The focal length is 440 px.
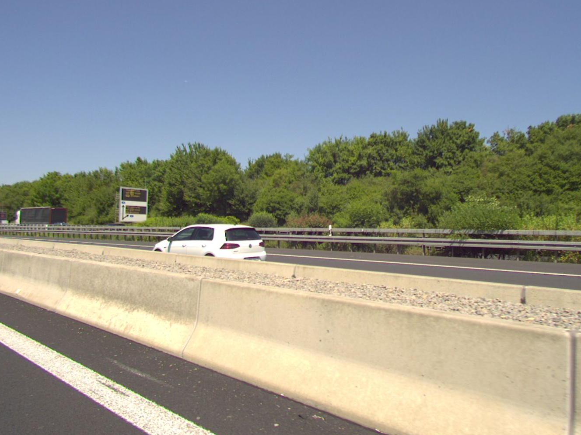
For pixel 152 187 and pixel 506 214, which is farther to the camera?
pixel 152 187

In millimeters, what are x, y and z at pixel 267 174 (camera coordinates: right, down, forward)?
(-3521, -6406, 67770)

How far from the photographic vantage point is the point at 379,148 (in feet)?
175

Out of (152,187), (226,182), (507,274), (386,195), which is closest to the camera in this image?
(507,274)

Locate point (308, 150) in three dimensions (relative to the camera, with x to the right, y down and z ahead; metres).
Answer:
(2.61, -9.32, 62.67)

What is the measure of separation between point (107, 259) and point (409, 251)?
15239mm

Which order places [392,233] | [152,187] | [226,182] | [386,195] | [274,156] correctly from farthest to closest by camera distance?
[152,187]
[274,156]
[226,182]
[386,195]
[392,233]

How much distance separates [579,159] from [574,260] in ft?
88.5

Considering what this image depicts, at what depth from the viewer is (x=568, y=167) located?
37245mm

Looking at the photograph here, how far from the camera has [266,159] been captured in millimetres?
74136

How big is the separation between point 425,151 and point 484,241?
32411 mm

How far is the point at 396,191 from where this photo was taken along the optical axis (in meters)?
42.9

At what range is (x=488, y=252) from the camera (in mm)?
18431

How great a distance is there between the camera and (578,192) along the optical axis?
36.2 meters

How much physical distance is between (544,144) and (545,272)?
109ft

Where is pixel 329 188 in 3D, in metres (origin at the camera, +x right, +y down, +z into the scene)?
(4.72, -3.53, 53.15)

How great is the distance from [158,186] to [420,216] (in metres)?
52.8

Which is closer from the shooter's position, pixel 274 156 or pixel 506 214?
pixel 506 214

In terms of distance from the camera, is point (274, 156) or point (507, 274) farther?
point (274, 156)

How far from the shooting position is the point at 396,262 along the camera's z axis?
16004mm

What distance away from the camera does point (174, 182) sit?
240 feet

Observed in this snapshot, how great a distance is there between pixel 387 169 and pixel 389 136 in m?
6.14

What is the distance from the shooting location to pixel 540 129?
44030 mm
